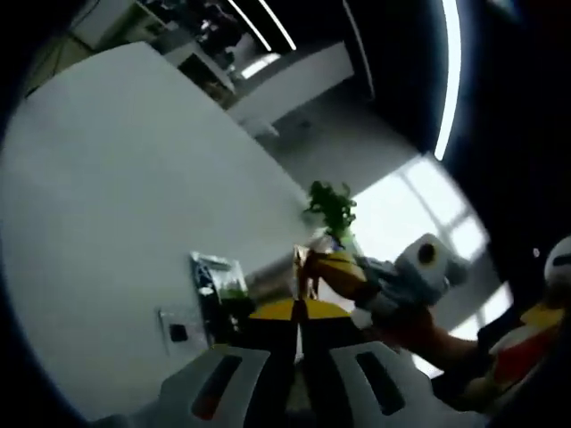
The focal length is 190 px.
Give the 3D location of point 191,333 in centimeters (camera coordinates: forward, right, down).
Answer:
(18.3, -12.7, 15.5)

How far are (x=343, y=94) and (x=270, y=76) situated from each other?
179.1 cm

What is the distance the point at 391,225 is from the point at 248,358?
8.820 ft

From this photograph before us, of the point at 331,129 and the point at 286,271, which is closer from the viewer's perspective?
the point at 286,271

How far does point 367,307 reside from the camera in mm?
163

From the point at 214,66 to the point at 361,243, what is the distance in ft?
10.774

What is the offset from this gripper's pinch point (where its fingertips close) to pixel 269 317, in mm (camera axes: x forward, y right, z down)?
(-37, -8, 4)

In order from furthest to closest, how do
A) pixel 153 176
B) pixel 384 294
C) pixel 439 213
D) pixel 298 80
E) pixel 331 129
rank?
pixel 331 129
pixel 298 80
pixel 439 213
pixel 153 176
pixel 384 294

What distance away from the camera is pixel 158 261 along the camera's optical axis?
0.679 ft

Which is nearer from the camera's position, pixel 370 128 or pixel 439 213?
pixel 439 213

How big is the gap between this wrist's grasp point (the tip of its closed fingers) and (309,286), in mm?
46

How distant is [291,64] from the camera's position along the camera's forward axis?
7.183 ft

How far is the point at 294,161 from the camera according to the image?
326.1 cm

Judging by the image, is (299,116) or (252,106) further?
(299,116)

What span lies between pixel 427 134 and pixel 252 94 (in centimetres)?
288.8

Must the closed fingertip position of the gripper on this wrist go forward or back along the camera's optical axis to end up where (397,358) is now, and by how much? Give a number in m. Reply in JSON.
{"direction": "back", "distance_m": 0.081}

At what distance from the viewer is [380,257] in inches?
90.14

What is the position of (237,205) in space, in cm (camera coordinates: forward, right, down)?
(50.9, -14.3, -2.2)

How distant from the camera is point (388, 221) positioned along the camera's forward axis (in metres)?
2.374

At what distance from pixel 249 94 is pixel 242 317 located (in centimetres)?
288.4

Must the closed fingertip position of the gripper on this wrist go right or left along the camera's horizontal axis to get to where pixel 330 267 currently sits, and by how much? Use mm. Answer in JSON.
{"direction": "right", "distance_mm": 38}

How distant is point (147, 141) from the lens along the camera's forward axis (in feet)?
0.945

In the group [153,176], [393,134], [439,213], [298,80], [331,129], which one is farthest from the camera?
[331,129]

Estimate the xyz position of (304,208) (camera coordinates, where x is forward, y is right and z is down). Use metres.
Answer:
(1.402, 0.109, -0.038)

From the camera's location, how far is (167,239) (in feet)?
0.794

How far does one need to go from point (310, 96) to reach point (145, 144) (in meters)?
3.150

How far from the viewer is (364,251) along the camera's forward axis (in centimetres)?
241.4
